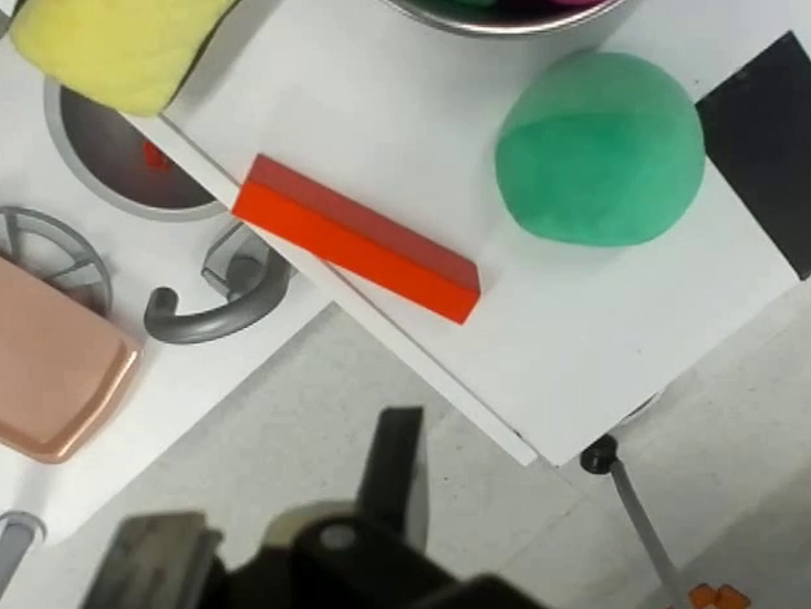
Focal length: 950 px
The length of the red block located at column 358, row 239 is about 3 inches.
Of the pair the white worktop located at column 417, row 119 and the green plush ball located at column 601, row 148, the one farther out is the white worktop.
